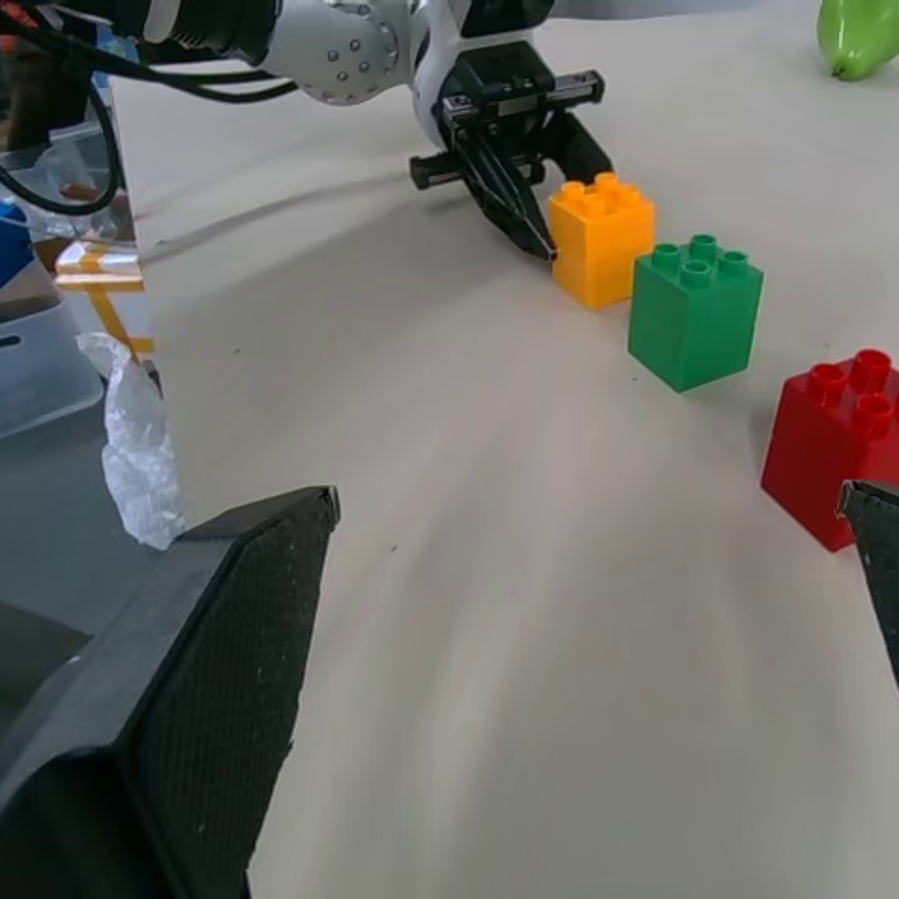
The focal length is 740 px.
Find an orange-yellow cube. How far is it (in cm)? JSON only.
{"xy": [604, 223], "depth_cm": 27.7}
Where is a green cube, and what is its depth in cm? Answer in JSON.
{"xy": [695, 298], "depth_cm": 23.2}
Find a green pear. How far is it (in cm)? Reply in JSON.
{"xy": [862, 32], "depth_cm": 58.0}
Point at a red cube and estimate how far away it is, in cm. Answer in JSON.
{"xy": [858, 420], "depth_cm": 17.4}
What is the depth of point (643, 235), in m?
0.291
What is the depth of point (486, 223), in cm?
37.0
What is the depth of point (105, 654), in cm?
6.1
